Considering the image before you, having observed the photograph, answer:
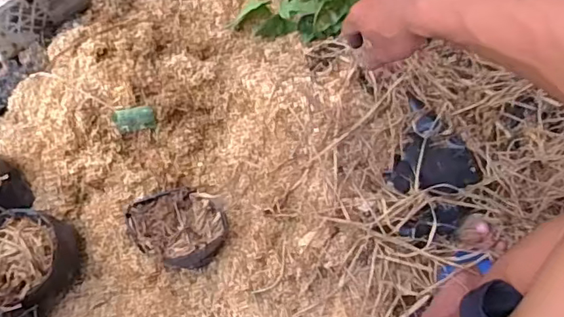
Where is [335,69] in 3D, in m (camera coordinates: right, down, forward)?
(0.078, -0.131, 0.772)

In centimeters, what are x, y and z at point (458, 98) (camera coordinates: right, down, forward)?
(26.0, -8.8, 77.5)

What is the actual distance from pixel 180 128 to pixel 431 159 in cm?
35.9

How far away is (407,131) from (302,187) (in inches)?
6.52

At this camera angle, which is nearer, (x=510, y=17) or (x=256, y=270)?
(x=510, y=17)

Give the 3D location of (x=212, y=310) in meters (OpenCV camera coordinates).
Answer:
(-0.099, 0.218, 0.744)

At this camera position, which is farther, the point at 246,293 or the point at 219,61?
the point at 219,61

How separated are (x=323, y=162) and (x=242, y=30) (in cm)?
28.6

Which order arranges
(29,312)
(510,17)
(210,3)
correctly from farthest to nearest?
(210,3), (29,312), (510,17)

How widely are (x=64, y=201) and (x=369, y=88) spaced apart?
464mm

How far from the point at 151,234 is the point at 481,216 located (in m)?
0.456

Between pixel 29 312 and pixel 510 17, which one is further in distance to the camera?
pixel 29 312

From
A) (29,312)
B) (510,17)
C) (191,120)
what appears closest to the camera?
(510,17)

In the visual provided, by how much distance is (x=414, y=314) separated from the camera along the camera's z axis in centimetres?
72.1

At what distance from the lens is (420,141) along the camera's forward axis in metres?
0.703

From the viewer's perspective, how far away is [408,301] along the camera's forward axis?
72.0cm

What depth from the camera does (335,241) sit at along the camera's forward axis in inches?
28.66

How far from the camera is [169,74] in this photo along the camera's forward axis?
2.550 ft

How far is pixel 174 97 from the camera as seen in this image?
751mm

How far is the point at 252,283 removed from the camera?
0.733 m

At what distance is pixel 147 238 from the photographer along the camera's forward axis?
0.682m

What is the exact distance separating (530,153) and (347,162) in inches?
9.70

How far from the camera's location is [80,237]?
2.516ft
